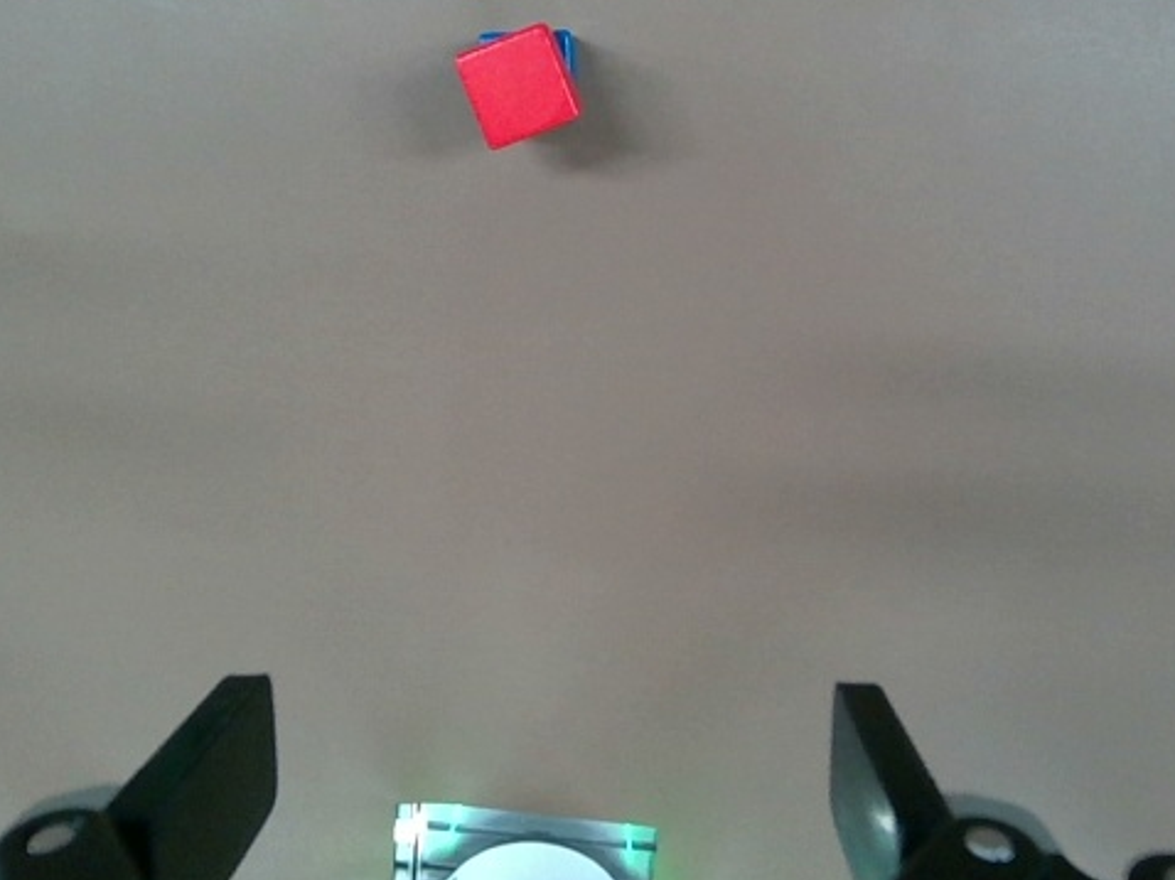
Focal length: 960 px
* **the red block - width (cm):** 5.0
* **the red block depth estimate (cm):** 47.4
